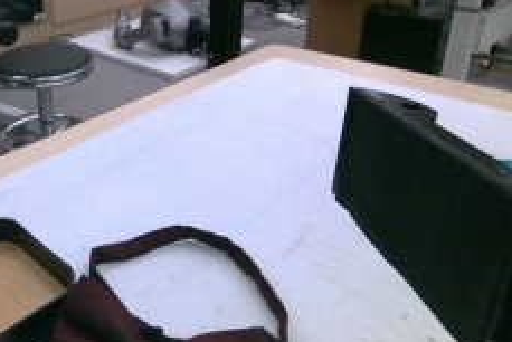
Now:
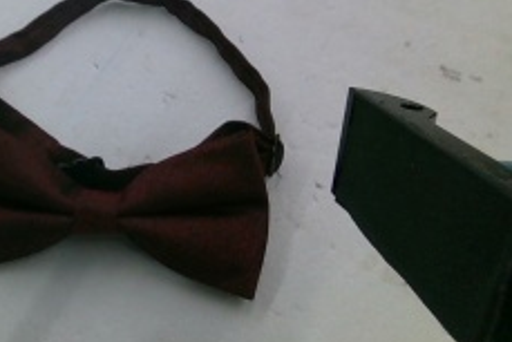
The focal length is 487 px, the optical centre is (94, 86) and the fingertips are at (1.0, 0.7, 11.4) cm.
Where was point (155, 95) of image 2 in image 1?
[208, 305]
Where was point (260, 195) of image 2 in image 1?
out of view
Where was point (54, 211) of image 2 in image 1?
out of view
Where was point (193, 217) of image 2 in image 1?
out of view
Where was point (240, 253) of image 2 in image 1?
out of view
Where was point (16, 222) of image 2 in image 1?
out of view
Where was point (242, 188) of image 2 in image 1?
out of view
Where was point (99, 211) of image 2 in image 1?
out of view
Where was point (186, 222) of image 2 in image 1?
out of view
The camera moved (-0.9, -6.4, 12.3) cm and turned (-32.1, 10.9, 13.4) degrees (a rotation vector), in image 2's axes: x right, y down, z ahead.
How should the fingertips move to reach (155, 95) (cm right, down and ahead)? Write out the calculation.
In image 1: (208, 305)
Lens distortion: small
Without the rotation = (208, 305) rotated by (32.1, -10.9, -13.4) degrees = (120, 0)
Shift in y = 0 - 95 = -95 px
Pixels from centre = 0 - 86 = -86 px
Depth = (focal length * move down - pixels from centre * move ahead) / shift = (487 * (-6.4) - (-86) * 12.3) / (-95) = (-3116.8 - (-1057.8)) / (-95) = -2059 / (-95) = 21.7 cm
Right of the camera = (x - centre x) * depth / focal length = (155 - 94) * 21.7 / 487 = 2.7 cm
Down from the camera = (y - centre y) * depth / focal length = (95 - 86) * 21.7 / 487 = 0.4 cm
Offset = (right, down, depth) - fingertips = (2.7, 0.4, 21.7) - (1.0, 0.7, 11.4) = (1.7, -0.3, 10.3) cm
If I closed now, would that point be between the fingertips? no
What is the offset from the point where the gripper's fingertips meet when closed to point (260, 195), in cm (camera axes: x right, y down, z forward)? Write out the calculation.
In image 1: out of view, so can't triangulate
Depth: about 17.3 cm
Right of the camera = (x - centre x) * depth / focal length = (260 - 94) * 17.3 / 487 = 5.9 cm
Down from the camera = (y - centre y) * depth / focal length = (195 - 86) * 17.3 / 487 = 3.9 cm
Offset = (right, down, depth) - fingertips = (5.9, 3.9, 17.3) - (1.0, 0.7, 11.4) = (4.9, 3.2, 5.9) cm
If I closed now, would that point be between the fingertips? no
